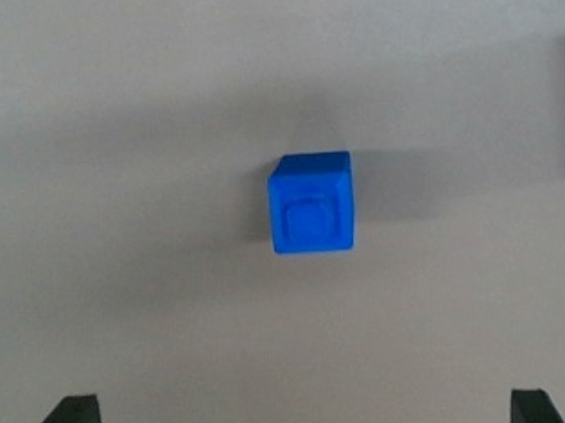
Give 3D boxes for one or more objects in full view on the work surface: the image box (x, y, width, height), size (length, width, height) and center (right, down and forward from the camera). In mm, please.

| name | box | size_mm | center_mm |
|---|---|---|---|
| blue cube | [267, 151, 88, 104] | [49, 46, 79] | [20, -9, 418] |

